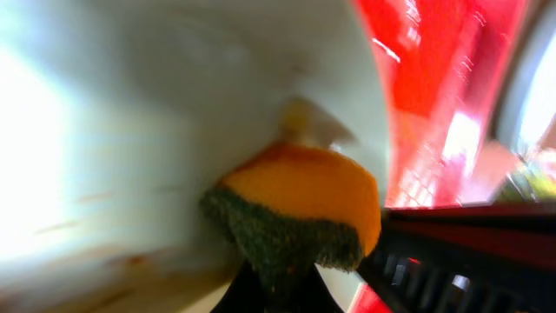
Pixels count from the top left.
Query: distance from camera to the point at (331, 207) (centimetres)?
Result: The point at (331, 207) sits 7.2 centimetres from the camera.
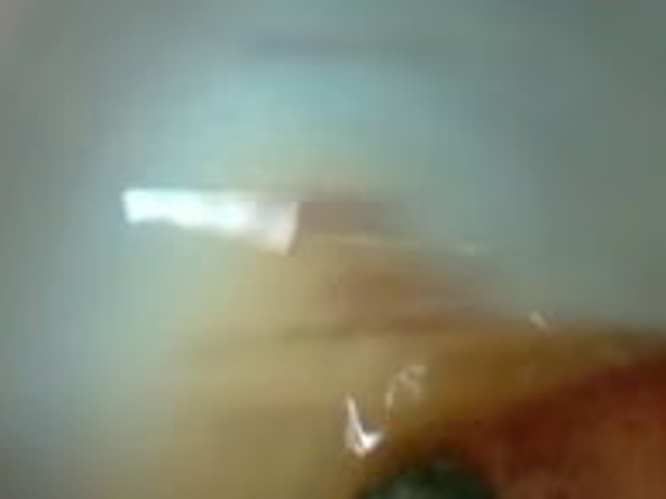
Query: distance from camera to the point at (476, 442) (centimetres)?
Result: The point at (476, 442) sits 7.4 centimetres from the camera.
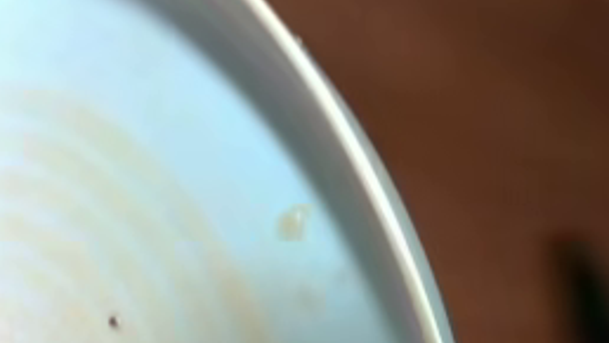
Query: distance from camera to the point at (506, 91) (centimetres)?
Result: The point at (506, 91) sits 55.8 centimetres from the camera.
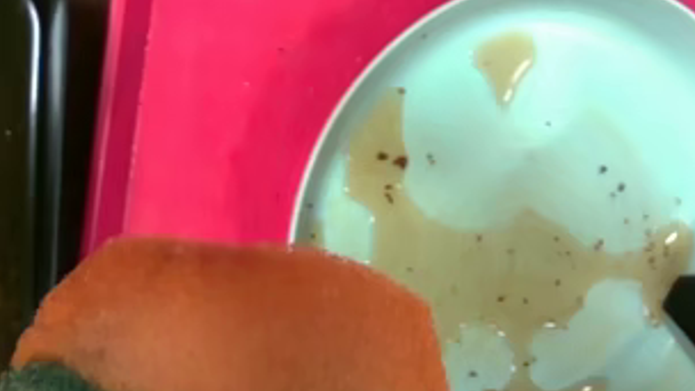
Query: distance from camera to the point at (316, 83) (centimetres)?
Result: The point at (316, 83) sits 25.9 centimetres from the camera.
